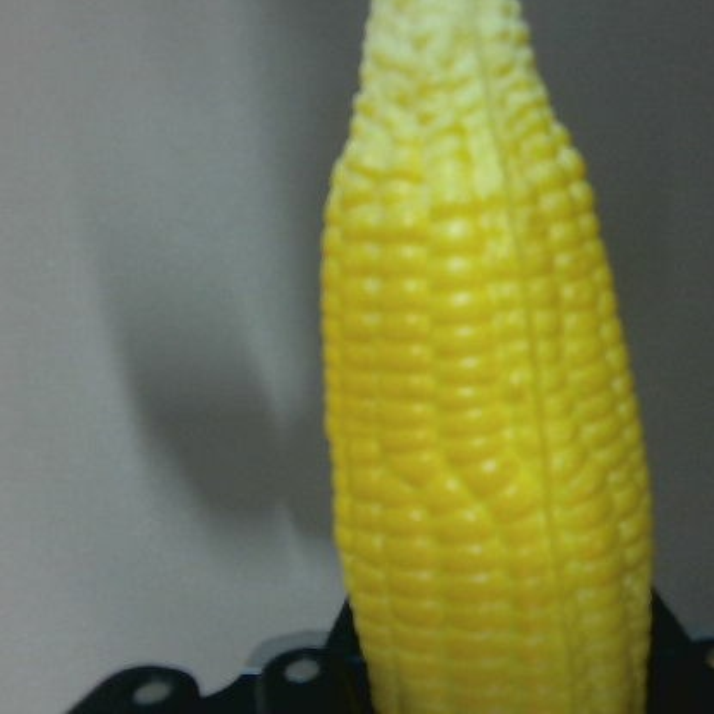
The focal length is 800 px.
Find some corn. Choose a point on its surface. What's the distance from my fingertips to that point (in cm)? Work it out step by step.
Where the fingertips would meet: at (493, 590), depth ≈ 16.0 cm
Corn: at (492, 529), depth ≈ 9.6 cm
Ahead = object depth − fingertip depth = 9.6 − 16.0 = -6.4 cm
Right of the fingertips ≈ -0.5 cm
Down from the fingertips ≈ -3.1 cm
Total distance = √(ahead² + right² + down²) = √((-6.4)² + (-0.5)² + (-3.1)²) = 7.1 cm
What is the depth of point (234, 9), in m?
0.131
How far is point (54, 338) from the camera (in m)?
0.144
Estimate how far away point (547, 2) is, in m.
0.131
